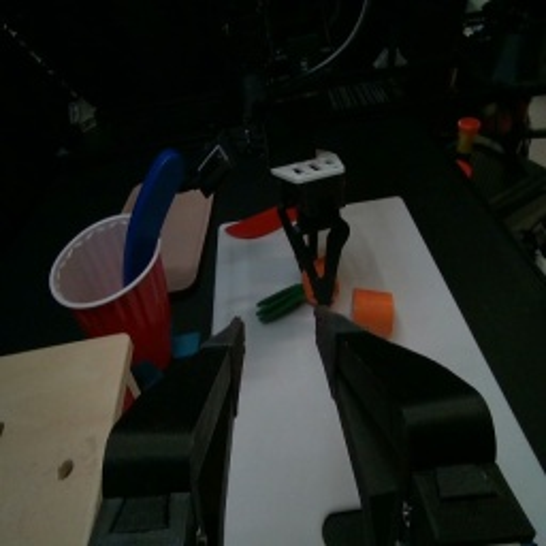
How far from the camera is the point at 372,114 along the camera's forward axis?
0.657 m

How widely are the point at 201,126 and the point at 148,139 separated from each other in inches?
4.27

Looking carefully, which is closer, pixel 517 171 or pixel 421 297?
pixel 421 297

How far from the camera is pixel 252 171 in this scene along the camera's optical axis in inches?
22.50

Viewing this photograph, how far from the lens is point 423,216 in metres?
0.461

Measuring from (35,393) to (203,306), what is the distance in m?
0.205

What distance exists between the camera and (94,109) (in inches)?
29.43

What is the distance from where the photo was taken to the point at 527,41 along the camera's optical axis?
638 millimetres

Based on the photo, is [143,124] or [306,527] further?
[143,124]

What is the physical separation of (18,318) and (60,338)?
0.079 meters

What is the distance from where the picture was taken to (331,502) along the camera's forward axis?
0.267 meters

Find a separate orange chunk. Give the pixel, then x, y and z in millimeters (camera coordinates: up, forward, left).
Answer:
(376, 310), at (-25, 335, -102)

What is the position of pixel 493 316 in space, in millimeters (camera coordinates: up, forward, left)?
(-32, 355, -235)

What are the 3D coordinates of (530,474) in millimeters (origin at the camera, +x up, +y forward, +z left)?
(-119, 265, -204)

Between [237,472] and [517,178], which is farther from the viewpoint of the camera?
[517,178]

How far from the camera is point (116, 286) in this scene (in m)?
0.346

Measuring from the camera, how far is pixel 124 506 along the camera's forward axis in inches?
2.71

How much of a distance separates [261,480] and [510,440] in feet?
0.698
